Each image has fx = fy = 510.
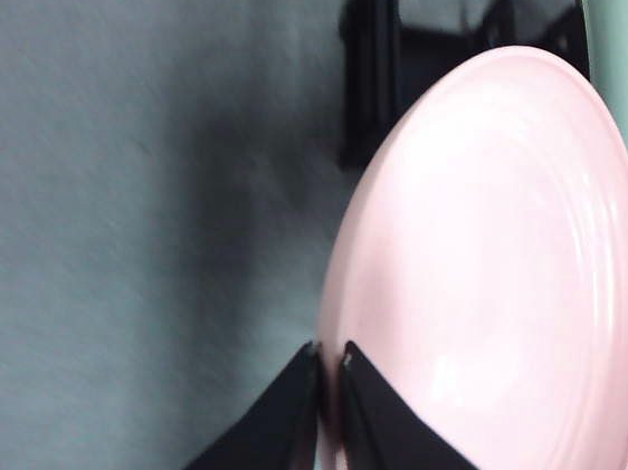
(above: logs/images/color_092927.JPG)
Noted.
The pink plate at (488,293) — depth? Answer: 0.184 m or so.
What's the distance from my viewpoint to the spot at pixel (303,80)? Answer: 0.382 m, roughly.
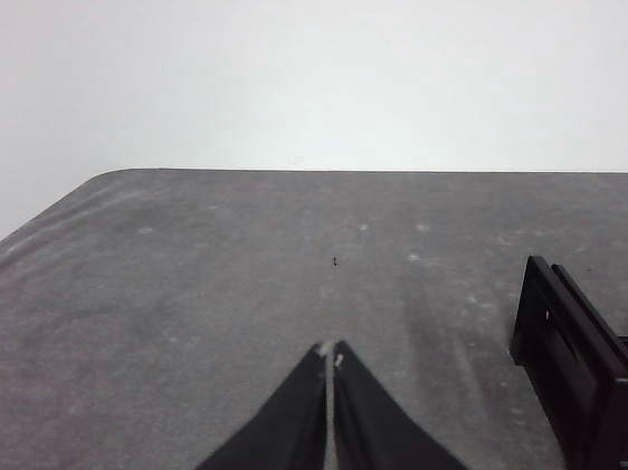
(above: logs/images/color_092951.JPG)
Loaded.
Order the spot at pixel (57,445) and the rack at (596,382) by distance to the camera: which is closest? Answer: It's the rack at (596,382).
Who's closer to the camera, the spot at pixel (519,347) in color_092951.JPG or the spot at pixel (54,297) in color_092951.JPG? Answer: The spot at pixel (519,347) in color_092951.JPG, I think.
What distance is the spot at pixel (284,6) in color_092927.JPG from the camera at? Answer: Depth: 0.390 m.
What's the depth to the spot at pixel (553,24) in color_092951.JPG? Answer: I'd say 0.651 m.
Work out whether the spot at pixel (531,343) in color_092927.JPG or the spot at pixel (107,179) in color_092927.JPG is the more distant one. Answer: The spot at pixel (107,179) in color_092927.JPG is further.
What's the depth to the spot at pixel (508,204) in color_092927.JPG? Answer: The camera is 0.190 m from the spot at pixel (508,204) in color_092927.JPG.
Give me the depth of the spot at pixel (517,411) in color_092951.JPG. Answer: The depth is 0.308 m.
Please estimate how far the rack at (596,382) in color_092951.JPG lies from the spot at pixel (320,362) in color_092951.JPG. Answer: Best guess: 0.186 m.
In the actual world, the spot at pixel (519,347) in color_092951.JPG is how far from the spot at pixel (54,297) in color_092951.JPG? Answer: Looks like 0.377 m.
